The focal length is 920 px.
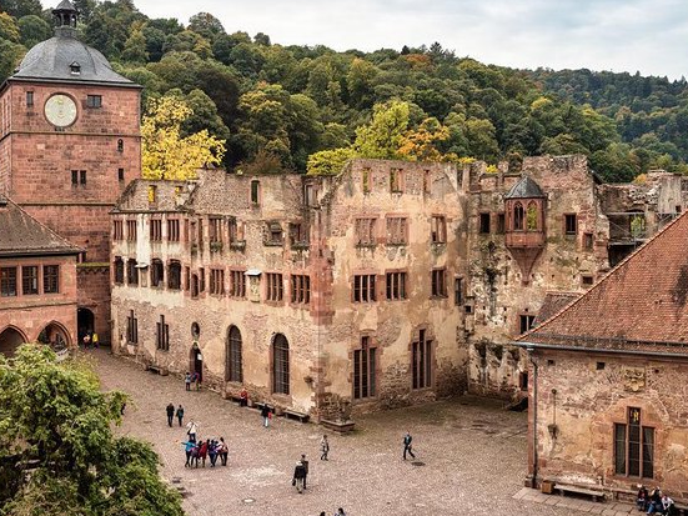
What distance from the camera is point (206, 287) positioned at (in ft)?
166

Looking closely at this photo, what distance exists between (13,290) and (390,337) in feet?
59.9

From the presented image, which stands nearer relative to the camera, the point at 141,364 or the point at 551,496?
the point at 551,496

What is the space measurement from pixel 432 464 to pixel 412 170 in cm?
1650

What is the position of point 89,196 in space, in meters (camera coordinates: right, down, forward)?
(-17.24, -4.14, 62.38)

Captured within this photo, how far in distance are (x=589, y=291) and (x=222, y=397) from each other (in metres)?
23.2

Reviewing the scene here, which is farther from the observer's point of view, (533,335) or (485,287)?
(485,287)

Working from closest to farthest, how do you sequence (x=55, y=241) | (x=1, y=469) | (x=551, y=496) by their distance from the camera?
(x=1, y=469) → (x=551, y=496) → (x=55, y=241)

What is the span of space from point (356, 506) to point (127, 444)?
10998 mm

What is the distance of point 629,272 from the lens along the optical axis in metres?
31.7

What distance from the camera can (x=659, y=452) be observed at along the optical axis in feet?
99.3

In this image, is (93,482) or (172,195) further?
(172,195)

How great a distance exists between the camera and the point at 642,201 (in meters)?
44.8

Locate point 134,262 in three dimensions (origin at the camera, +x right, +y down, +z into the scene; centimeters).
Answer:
(-1338, 32, 5882)

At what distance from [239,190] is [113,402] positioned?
1359 inches

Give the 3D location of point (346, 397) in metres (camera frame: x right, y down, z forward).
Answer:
(0.12, 6.64, 43.83)

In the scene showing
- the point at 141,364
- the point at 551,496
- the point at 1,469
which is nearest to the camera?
the point at 1,469

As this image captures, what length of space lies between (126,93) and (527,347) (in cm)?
4026

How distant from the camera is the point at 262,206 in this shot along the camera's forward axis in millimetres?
52886

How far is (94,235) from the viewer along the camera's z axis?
62772 millimetres

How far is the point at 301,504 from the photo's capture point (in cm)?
3174

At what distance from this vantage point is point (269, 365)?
4573 cm

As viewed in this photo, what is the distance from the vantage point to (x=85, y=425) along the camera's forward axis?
20.8 meters
